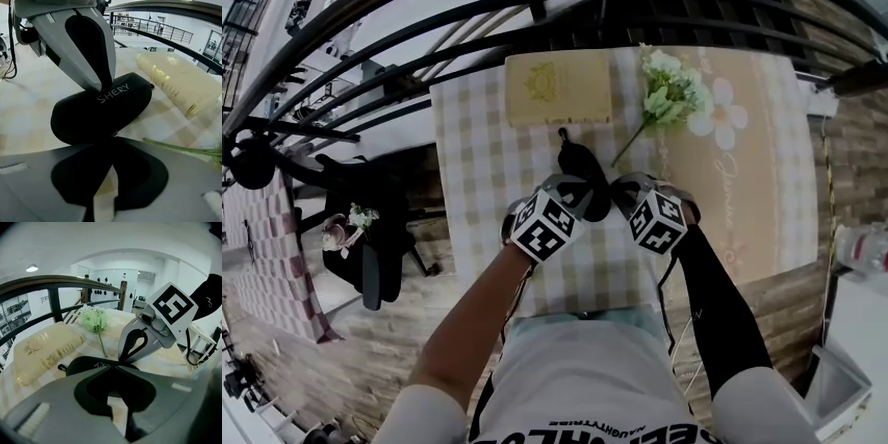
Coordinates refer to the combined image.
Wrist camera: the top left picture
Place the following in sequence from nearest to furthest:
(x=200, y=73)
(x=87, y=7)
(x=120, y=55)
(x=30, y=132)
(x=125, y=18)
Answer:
1. (x=87, y=7)
2. (x=30, y=132)
3. (x=200, y=73)
4. (x=120, y=55)
5. (x=125, y=18)

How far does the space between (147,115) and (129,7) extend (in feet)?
3.03

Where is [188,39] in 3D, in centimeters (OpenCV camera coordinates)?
(437.7, -376.8, 341.9)

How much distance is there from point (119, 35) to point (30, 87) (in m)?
4.72

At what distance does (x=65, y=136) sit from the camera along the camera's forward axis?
0.10 meters

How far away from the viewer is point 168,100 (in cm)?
18.3

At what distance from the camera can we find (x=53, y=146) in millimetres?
122

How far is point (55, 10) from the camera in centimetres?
5.6

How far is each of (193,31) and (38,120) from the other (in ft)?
21.88

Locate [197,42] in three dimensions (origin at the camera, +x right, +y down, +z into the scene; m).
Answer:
(4.761, -3.435, 3.212)

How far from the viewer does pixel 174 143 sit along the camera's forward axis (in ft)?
0.43

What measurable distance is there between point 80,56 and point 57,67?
225 millimetres

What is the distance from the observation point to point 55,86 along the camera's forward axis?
0.20m

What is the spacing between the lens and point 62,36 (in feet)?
0.22

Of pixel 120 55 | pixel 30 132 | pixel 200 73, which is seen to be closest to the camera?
pixel 30 132

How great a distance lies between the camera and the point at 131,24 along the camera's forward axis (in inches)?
130.65

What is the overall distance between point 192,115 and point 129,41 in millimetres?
4700

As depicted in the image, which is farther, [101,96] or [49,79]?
[49,79]

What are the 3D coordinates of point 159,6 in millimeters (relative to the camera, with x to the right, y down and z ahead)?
(273, -563, 299)

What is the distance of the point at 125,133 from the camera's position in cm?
14.0

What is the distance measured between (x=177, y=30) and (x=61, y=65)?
20.837 feet

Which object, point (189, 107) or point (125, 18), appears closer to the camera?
point (189, 107)

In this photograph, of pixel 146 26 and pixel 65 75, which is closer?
pixel 65 75
